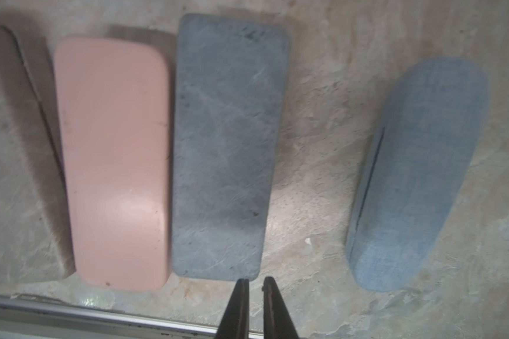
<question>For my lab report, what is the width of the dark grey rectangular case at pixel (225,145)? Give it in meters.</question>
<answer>0.066 meters</answer>
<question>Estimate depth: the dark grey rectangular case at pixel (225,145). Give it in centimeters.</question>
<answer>12.6 centimeters</answer>
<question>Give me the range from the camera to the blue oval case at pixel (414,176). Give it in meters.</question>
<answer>0.130 meters</answer>
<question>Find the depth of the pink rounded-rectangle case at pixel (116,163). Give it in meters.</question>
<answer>0.130 meters</answer>
